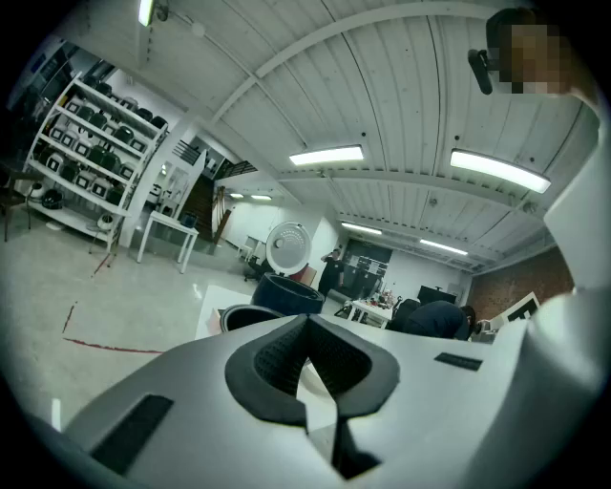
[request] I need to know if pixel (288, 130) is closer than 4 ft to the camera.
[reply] nope
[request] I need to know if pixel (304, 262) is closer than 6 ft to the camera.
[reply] yep
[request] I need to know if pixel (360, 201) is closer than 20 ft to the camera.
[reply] yep
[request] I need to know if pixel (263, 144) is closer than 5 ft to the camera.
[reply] nope
